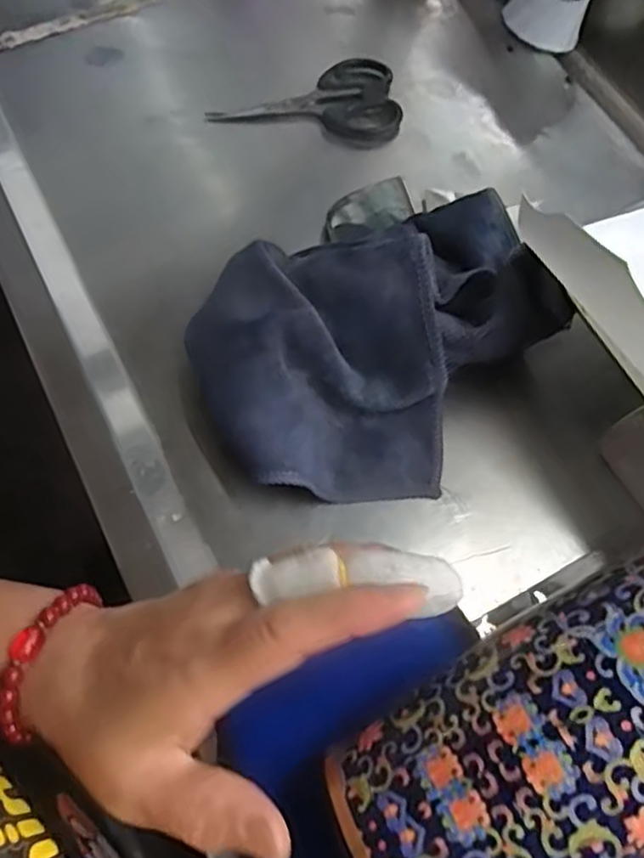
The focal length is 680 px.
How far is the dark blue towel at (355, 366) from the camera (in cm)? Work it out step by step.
Edge pixels: (187, 327), (568, 327)
Physical size across the line of sight ≈ 20.8 cm
Apparent size = 568 - 187 = 381 px
Distance from the camera = focal length * physical size / apparent size = 680 * 20.8 / 381 = 37.1 cm
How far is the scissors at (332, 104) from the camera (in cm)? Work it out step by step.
Edge pixels: (210, 112), (389, 141)
Physical size across the line of sight ≈ 12.8 cm
Apparent size = sqrt((389 - 210)^2 + (141 - 112)^2) = 181 px
Distance from the camera = focal length * physical size / apparent size = 680 * 12.8 / 181 = 48.1 cm
